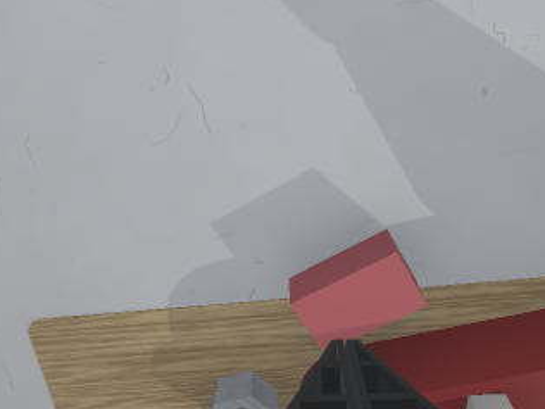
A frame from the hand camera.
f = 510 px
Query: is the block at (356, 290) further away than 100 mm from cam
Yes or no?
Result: Yes.
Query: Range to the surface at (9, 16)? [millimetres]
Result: Roughly 192 mm.
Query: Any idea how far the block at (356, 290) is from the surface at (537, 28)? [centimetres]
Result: Roughly 12.9 cm.
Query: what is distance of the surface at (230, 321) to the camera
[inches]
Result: Roughly 10.0 in.
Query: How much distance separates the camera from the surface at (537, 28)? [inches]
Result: Roughly 7.5 in.
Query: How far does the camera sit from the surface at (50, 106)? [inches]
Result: Roughly 8.2 in.
